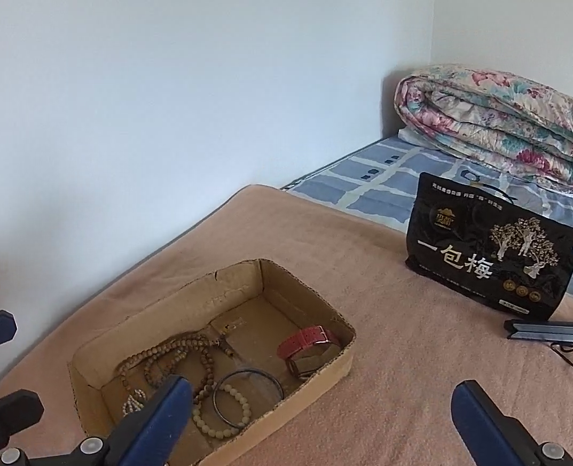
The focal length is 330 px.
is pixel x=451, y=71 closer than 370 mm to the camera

no

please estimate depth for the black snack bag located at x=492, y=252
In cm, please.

It's roughly 36.6 cm from the lens.

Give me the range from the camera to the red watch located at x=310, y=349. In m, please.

Somewhere near 0.294 m.

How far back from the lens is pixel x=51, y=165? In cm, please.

35.1 cm.

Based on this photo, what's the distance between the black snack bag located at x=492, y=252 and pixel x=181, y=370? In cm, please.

It comes to 40.8 cm.

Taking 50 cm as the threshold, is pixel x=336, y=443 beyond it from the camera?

no

